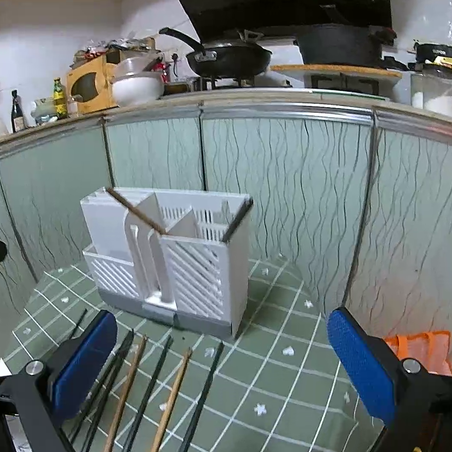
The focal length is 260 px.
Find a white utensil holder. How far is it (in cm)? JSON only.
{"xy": [184, 279], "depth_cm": 31.5}
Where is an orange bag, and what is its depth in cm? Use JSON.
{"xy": [431, 346], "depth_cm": 45.9}
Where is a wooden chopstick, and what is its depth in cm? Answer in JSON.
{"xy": [162, 426], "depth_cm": 23.6}
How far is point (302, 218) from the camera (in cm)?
64.2
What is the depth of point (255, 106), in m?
0.57
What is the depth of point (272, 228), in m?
0.70
